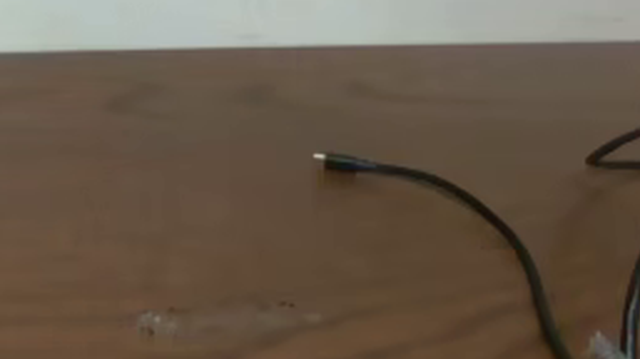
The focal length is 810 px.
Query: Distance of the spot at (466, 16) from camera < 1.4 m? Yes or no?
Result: Yes.
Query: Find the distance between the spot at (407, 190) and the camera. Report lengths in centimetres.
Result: Around 46.9 cm.
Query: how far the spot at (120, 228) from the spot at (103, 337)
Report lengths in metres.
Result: Around 0.083 m.
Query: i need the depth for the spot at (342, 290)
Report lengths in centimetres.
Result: Around 38.9 cm.
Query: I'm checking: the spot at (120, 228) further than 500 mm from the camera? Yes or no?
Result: No.
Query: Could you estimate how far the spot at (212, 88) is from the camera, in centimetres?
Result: Around 56.3 cm.
